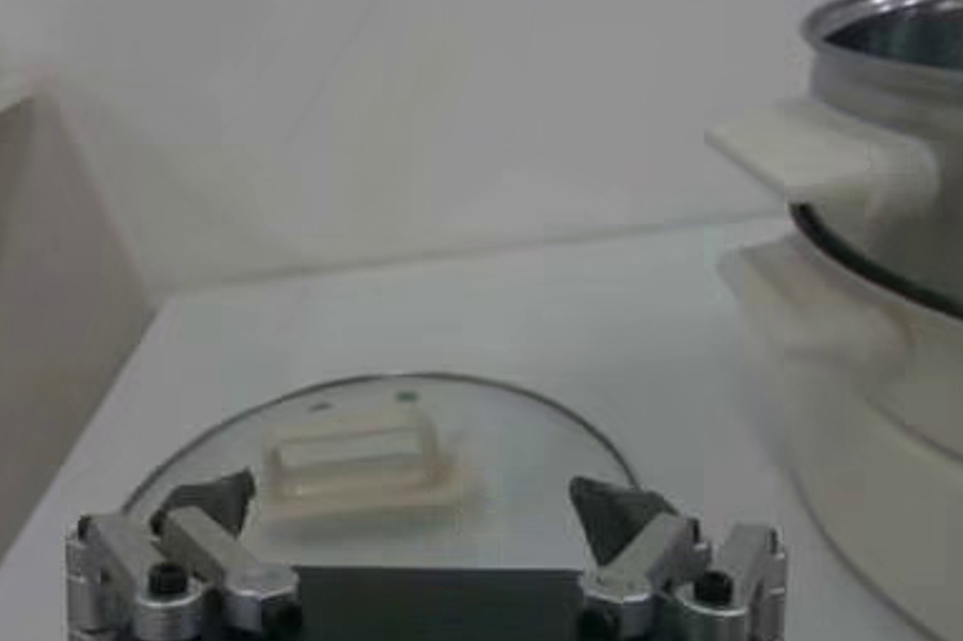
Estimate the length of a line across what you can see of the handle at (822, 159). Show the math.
Physical size ≈ 7.4 cm
Opposite edges: (731, 125), (931, 200)
Size in pixels = sqrt((931 - 731)^2 + (200 - 125)^2) = 214 px
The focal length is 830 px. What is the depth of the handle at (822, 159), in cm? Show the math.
Distance from the camera = focal length * physical size / size in pixels = 830 * 7.4 / 214 = 28.7 cm
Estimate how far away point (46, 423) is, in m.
0.819
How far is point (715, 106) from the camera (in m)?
0.655
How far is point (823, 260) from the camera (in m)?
0.310
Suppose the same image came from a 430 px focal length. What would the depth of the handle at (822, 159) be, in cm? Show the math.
Distance from the camera = focal length * physical size / size in pixels = 430 * 7.4 / 214 = 14.9 cm
